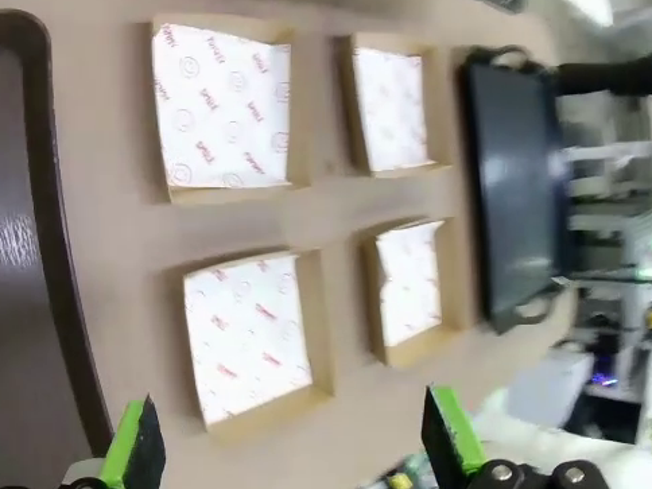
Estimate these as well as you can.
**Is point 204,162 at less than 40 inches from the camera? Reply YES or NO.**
YES

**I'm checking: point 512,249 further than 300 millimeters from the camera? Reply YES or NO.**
YES

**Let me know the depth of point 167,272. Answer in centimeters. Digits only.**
36.1

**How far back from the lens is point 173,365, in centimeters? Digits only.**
36.5

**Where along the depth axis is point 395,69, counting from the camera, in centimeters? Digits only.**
51.3

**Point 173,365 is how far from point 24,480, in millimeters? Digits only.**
153

